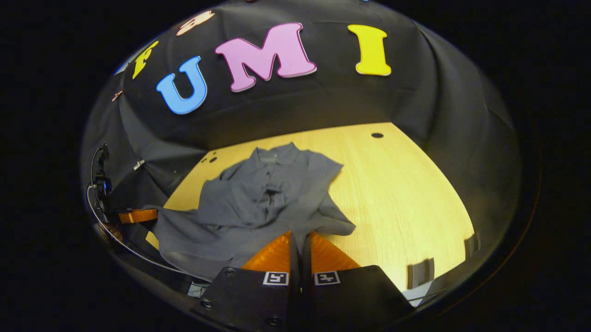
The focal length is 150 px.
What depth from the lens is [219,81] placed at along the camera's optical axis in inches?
17.73

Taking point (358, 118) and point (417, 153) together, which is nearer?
point (417, 153)

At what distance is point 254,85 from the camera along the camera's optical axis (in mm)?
487

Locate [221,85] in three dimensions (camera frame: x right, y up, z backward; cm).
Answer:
(-31.3, 40.4, -46.7)

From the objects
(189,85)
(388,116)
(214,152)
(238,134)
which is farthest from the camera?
(214,152)

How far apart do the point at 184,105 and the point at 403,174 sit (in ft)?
3.06

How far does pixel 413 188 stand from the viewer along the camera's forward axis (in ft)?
0.92

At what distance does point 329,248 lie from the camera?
10.5 centimetres

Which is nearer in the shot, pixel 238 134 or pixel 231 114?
pixel 231 114

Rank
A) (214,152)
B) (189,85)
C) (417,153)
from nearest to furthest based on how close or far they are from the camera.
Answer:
(417,153), (189,85), (214,152)

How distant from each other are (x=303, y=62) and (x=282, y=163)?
0.44m

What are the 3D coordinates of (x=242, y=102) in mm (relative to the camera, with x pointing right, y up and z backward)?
(-235, 335, -550)

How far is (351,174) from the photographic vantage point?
0.39 meters

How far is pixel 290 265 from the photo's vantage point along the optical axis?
8.4cm

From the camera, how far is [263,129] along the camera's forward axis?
2.262ft

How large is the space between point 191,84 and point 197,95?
76 millimetres

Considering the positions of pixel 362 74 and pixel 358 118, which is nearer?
pixel 362 74

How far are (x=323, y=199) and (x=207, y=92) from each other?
0.67 metres

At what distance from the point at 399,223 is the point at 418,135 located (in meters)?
0.62

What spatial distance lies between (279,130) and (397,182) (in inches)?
22.55

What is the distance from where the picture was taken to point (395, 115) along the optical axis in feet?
1.88

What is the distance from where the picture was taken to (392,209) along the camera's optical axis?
0.26 metres

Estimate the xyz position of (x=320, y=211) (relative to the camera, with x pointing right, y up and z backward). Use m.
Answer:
(0.049, -0.095, -0.282)
